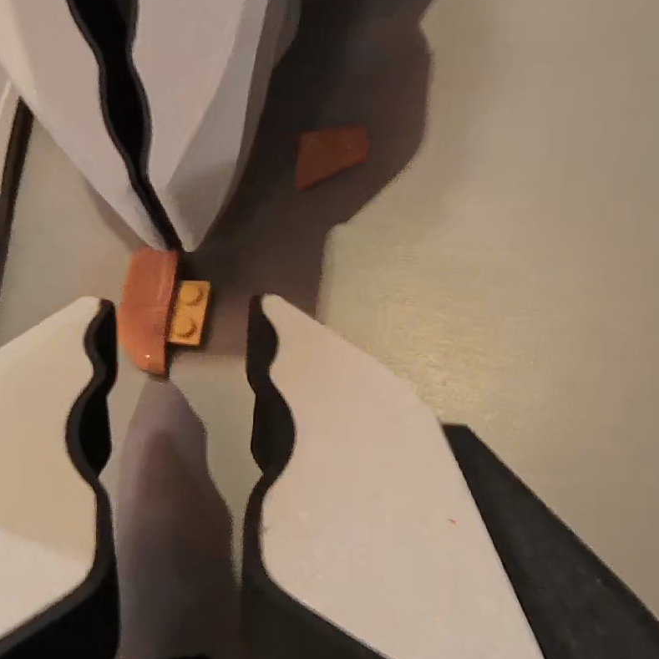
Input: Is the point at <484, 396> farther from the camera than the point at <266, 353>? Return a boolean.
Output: True
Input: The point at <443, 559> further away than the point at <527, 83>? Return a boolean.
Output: False
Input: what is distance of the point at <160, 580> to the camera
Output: 0.141 meters.
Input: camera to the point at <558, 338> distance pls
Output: 0.145 meters.
